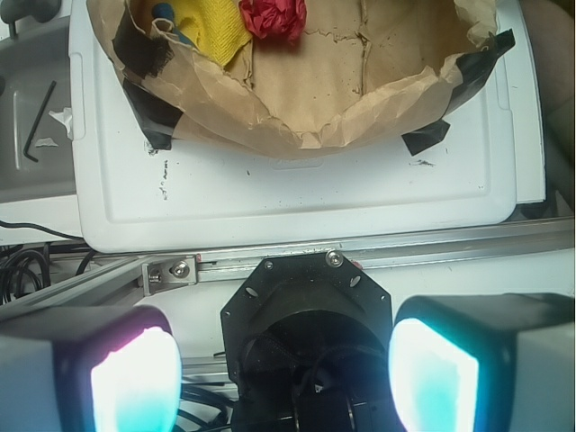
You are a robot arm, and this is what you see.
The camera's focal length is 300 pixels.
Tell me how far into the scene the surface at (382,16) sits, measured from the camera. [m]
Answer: 0.233m
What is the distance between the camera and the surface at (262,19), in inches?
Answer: 8.5in
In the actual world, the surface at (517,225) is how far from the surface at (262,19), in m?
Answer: 0.276m
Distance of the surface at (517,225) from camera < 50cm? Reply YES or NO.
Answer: YES
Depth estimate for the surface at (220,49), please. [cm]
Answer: 22.4cm
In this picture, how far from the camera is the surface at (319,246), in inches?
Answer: 9.9in
